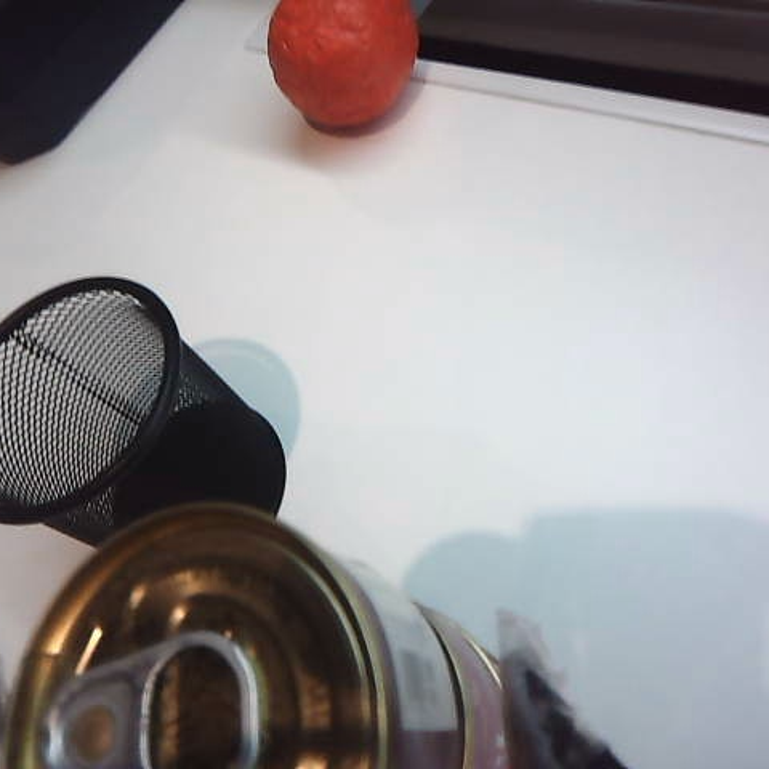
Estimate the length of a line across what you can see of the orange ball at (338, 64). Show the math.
True size ≈ 6.9 cm
Opposite edges: (271, 64), (412, 64)
Size in the image = 412 − 271 = 141 px
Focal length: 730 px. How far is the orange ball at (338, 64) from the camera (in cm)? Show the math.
Depth = focal length × true size / size in the image = 730 × 6.9 / 141 = 35.7 cm
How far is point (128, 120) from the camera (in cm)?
47.6
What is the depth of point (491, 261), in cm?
32.1
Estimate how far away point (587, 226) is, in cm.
31.2
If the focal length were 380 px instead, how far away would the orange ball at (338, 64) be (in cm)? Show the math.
Depth = focal length × true size / size in the image = 380 × 6.9 / 141 = 18.6 cm
